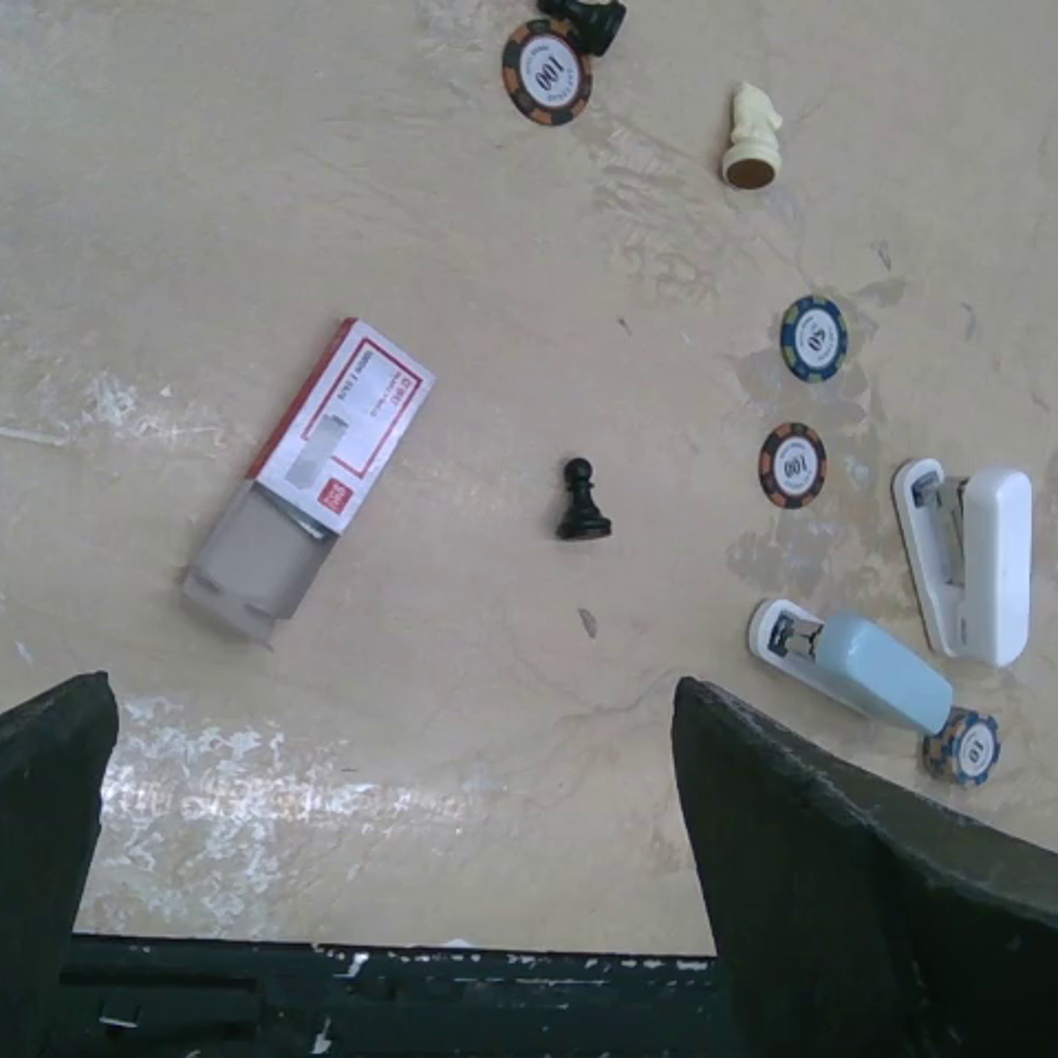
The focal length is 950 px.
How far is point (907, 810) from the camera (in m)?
0.091
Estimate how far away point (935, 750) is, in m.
0.487
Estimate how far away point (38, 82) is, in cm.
29.4
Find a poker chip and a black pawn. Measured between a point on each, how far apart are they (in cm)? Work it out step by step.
Poker chip: pixel (796, 450), depth ≈ 43.7 cm
Black pawn: pixel (583, 527), depth ≈ 37.6 cm
Offset in the image plane ≈ 11.4 cm
Depth offset = 43.7 - 37.6 = 6.1 cm
Distance = sqrt(offset in the image plane^2 + depth offset^2) = sqrt(11.4^2 + 6.1^2) = 12.9 cm
